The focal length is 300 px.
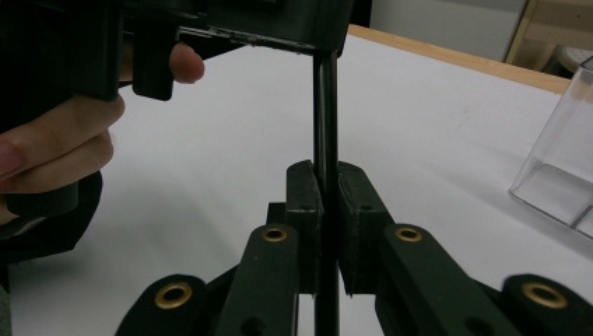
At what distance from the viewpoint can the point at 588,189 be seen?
0.18 meters

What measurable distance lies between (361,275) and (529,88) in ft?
1.25

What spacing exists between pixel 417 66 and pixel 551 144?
246 millimetres

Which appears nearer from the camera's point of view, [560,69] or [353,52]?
[353,52]

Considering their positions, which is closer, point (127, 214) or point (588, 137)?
point (588, 137)

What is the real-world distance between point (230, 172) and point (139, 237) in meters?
0.09

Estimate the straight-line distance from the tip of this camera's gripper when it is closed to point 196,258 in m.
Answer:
0.13

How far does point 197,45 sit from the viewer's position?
3.296 feet

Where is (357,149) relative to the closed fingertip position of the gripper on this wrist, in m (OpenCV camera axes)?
(0.049, -0.027, 0.171)

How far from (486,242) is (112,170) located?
31.4 centimetres

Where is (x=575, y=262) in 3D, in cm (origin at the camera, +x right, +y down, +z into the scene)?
(17.2, 5.7, 18.5)

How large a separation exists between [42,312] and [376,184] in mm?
242

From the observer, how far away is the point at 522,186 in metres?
0.22

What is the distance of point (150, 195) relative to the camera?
0.26 m

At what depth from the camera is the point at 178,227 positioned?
22.8 centimetres

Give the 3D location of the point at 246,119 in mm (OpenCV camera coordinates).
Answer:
(-53, -54, 336)

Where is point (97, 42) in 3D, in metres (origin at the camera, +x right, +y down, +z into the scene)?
(-0.063, -0.040, 0.096)

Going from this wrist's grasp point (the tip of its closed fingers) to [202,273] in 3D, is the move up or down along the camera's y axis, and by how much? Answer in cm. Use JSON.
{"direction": "down", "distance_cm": 6.0}

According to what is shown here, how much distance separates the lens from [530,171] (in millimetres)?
208

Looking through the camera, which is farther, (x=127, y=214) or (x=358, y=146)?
(x=358, y=146)

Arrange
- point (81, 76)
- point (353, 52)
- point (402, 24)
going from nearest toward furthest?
point (81, 76) < point (353, 52) < point (402, 24)

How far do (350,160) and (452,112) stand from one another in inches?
5.22

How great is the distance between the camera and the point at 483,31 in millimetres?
1259

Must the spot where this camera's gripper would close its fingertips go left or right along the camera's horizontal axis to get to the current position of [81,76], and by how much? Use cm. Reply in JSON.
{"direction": "left", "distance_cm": 7.9}

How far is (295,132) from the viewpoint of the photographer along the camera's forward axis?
31.2cm

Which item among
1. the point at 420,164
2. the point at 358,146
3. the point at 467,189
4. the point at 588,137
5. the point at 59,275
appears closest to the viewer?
the point at 588,137

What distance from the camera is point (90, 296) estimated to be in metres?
0.19
